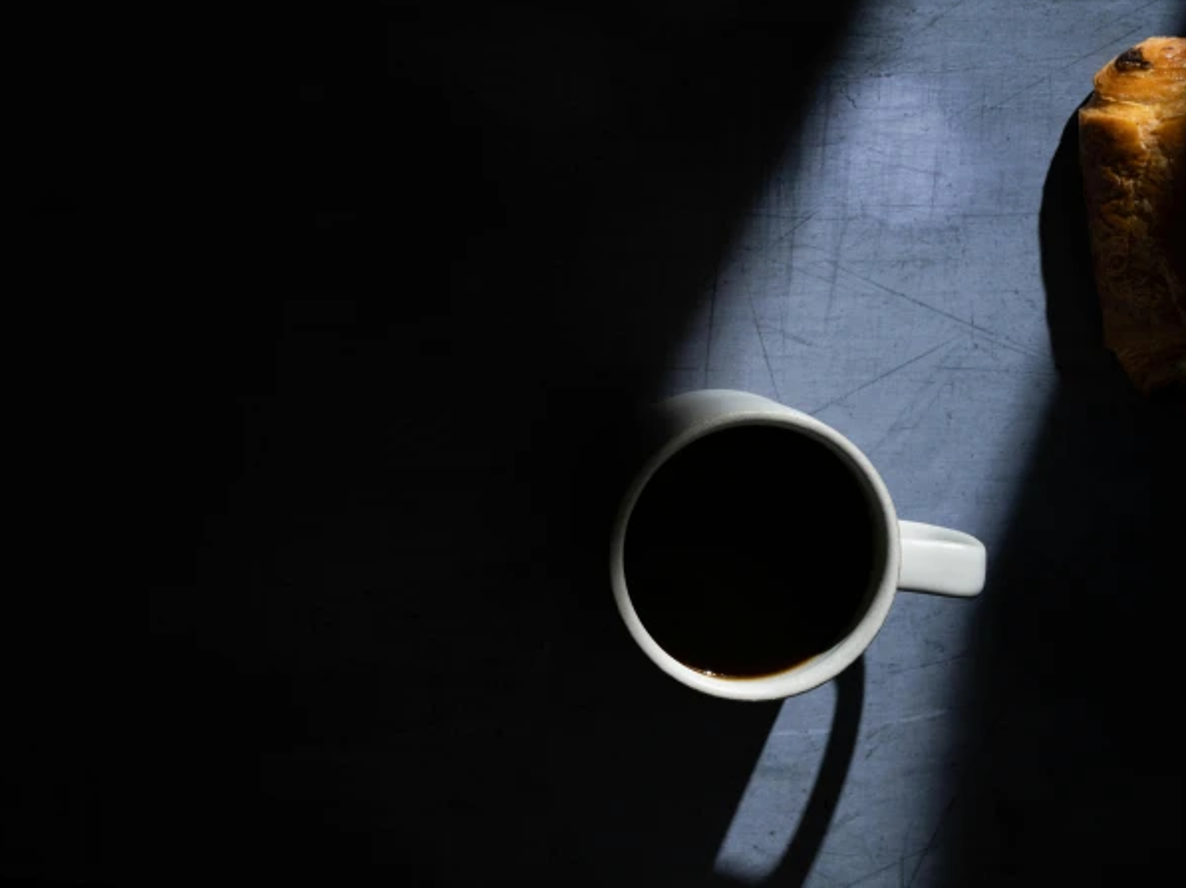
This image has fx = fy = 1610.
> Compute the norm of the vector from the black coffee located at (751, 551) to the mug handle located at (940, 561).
The segment joining the black coffee located at (751, 551) and the mug handle located at (940, 561) has a length of 2.2 inches.
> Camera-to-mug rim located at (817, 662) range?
The depth of the mug rim located at (817, 662) is 18.7 inches.
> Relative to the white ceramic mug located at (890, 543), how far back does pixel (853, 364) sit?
The depth offset of pixel (853, 364) relative to the white ceramic mug located at (890, 543) is 3.3 inches.
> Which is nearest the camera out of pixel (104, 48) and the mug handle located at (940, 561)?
Between pixel (104, 48) and the mug handle located at (940, 561), the one closer to the camera is the mug handle located at (940, 561).
